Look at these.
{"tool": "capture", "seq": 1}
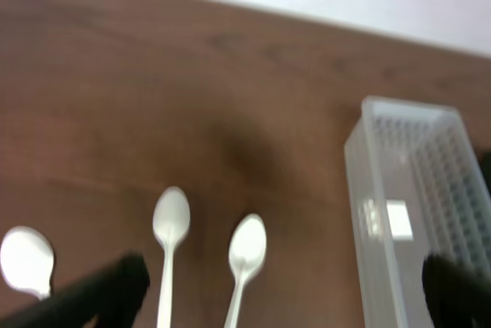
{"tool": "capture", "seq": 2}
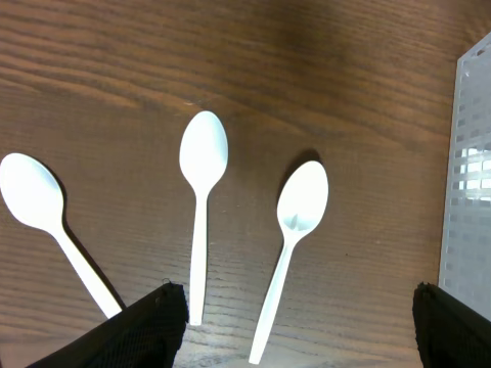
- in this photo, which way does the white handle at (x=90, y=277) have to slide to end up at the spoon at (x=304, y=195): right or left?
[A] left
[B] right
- [B]
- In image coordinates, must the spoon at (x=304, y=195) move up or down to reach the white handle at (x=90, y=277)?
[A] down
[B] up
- [A]
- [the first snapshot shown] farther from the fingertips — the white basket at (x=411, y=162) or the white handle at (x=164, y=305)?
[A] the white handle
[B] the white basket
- [B]
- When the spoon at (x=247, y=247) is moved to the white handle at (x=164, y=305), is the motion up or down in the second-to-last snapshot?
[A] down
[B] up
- [A]
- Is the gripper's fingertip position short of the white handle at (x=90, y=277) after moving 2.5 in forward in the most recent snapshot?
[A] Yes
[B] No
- [A]
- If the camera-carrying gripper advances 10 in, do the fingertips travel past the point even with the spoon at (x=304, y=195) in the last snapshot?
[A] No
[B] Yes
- [B]
